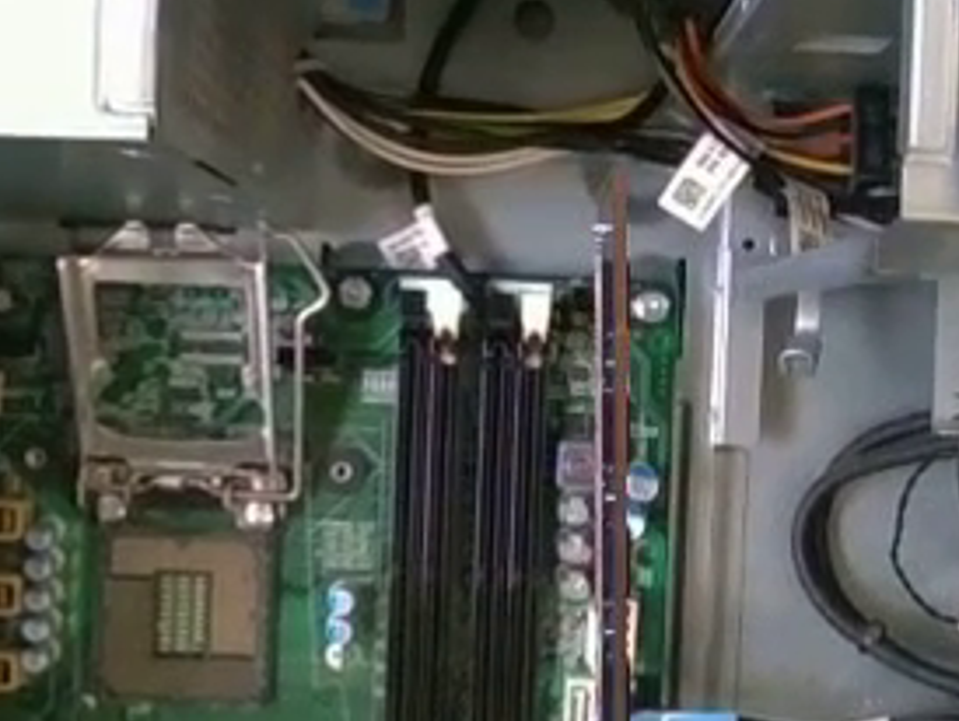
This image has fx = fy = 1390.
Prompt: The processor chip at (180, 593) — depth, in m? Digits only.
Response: 0.34

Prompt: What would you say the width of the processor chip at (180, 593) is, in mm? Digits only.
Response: 41

